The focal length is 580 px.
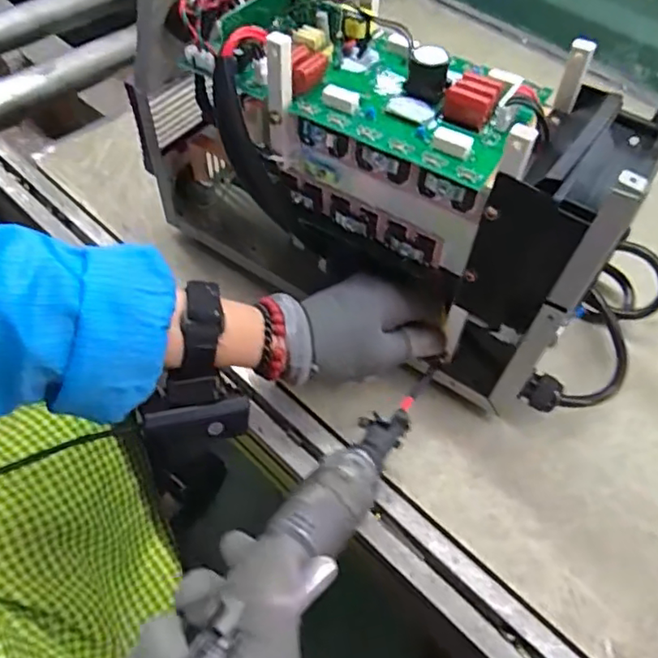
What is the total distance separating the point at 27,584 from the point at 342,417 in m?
0.32

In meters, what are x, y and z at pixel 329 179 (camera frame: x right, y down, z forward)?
(0.000, -0.107, 0.408)

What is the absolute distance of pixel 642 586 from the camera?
394 mm

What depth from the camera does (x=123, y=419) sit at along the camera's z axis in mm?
375

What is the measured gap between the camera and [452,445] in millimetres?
446

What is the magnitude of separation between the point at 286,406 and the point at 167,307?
14.3 cm

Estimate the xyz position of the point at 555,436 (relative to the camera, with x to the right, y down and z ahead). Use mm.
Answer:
(176, 83, 449)

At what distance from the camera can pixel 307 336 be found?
1.281 feet

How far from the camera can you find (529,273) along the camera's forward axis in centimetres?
36.2

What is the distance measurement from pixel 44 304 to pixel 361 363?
208mm

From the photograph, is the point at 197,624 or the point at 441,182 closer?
the point at 197,624

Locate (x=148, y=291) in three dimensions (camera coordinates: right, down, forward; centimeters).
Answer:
(-10.8, -2.3, 34.6)

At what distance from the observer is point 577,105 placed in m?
0.38

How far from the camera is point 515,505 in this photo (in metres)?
0.42

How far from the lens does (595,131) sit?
0.34m

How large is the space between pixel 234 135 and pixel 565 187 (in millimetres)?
236

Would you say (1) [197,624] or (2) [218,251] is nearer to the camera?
(1) [197,624]

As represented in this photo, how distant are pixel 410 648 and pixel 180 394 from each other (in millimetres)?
692

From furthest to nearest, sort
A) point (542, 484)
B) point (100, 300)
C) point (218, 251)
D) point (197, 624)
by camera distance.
point (218, 251), point (542, 484), point (100, 300), point (197, 624)

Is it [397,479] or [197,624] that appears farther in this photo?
[397,479]

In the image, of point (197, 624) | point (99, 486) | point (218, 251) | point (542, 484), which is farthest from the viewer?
point (99, 486)

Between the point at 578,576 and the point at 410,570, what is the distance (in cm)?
11.4

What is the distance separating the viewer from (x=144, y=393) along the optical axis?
36.2 cm
